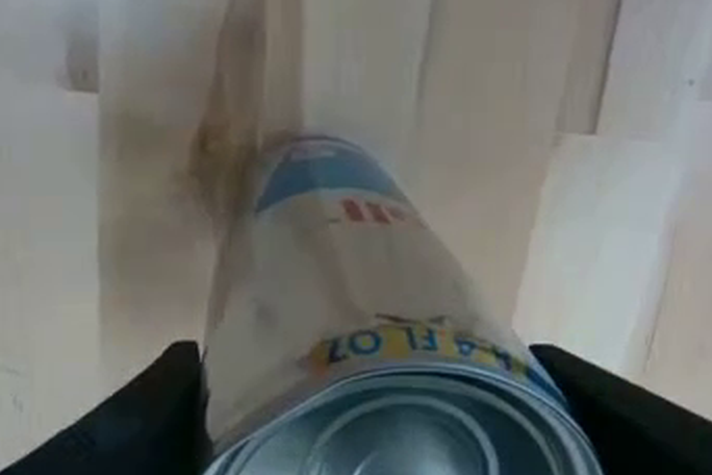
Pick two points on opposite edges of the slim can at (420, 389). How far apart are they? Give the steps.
True size ≈ 4.4 cm
Edge pixels: (205, 389), (556, 389)
Size in pixels = 556 − 205 = 351 px
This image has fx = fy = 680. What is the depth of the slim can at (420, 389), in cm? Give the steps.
Distance from the camera = focal length × true size / size in pixels = 680 × 4.4 / 351 = 8.5 cm
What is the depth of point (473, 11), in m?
0.191
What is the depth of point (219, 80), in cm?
19.1
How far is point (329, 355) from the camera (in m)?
0.079
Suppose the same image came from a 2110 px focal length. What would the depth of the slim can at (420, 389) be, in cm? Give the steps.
Distance from the camera = focal length × true size / size in pixels = 2110 × 4.4 / 351 = 26.5 cm
